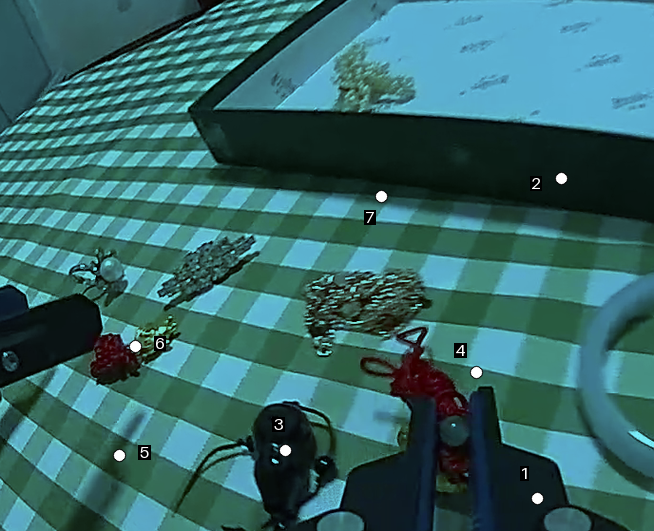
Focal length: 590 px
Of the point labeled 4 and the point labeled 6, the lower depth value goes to the point labeled 4.
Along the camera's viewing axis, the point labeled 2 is 7.2 inches out.
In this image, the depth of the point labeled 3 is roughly 6.0 inches.
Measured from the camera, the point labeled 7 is 9.2 inches away.
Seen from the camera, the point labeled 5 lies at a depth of 7.3 inches.
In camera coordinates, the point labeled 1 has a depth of 3.1 inches.
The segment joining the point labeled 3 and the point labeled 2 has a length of 4.9 inches.
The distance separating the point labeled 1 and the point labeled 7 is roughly 6.6 inches.
